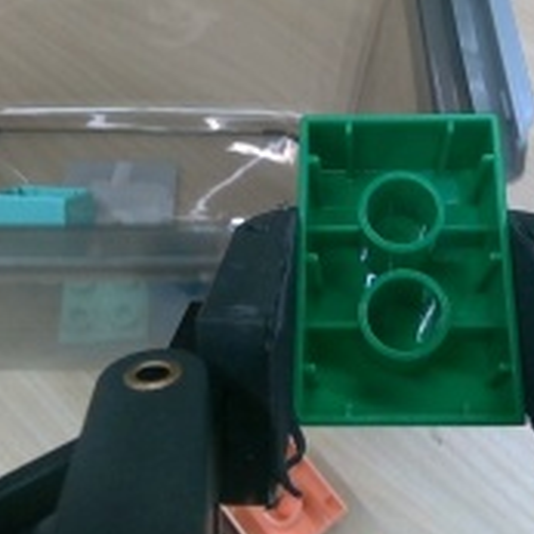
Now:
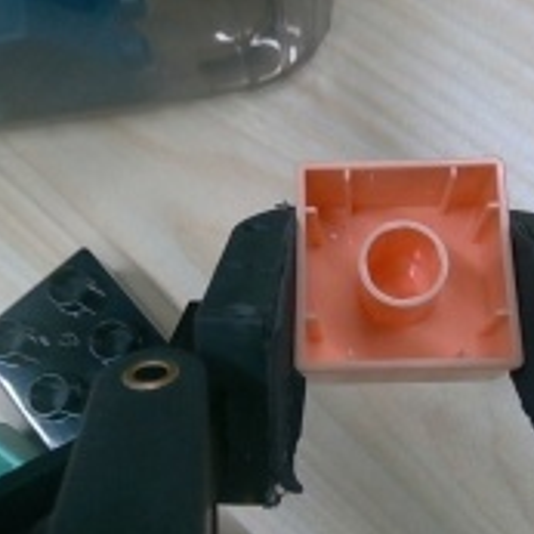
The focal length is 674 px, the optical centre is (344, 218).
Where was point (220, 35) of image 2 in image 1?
hidden
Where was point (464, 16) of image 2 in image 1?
hidden
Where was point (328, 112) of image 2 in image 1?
hidden
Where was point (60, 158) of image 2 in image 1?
hidden
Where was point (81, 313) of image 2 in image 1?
hidden
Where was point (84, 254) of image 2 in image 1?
hidden
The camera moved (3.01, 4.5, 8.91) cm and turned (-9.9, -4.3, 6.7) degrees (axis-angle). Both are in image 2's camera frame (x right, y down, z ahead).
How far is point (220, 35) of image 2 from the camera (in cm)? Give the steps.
Match in image 1: hidden, so can't triangulate
Depth by eye ~ 18.6 cm
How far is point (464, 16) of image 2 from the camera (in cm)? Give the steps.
Match in image 1: hidden, so can't triangulate
Depth by eye ~ 19.5 cm
